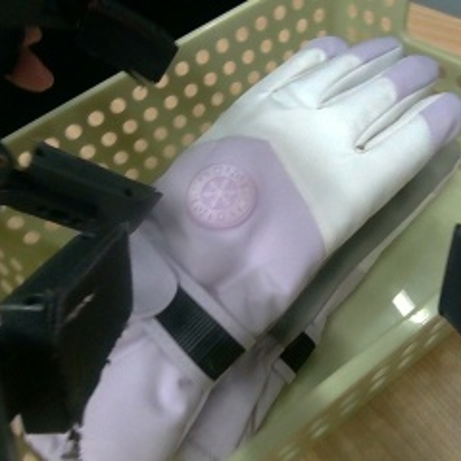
Query: Give me the range from the camera to the round embossed badge @ (221,194). Answer in a sentence.
Result: It's 17.6 cm away.
Query: is the round embossed badge @ (221,194) over 5 cm wide
Write 1 for yes and 0 for no.
Result: 0
Query: What is the direct line distance between the round embossed badge @ (221,194) and the glove @ (323,139)? Tell me briefly.
Result: Somewhere around 5.1 cm.
Query: Quick one: depth of the glove @ (323,139)? Answer in a sentence.
Result: Its depth is about 18.2 cm.
